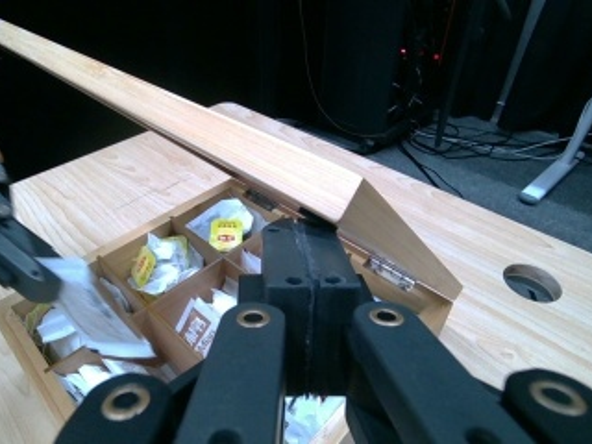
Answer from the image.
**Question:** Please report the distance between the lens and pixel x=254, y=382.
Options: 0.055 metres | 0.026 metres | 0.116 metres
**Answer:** 0.055 metres

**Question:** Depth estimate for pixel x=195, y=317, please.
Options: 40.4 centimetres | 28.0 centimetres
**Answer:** 28.0 centimetres

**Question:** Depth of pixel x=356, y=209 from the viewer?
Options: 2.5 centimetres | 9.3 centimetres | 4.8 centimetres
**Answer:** 9.3 centimetres

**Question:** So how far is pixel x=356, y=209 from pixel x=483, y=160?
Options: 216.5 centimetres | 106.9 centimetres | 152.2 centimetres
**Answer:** 216.5 centimetres

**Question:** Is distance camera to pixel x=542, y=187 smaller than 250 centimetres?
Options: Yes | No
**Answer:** Yes

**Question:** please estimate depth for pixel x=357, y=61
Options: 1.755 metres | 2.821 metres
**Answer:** 1.755 metres

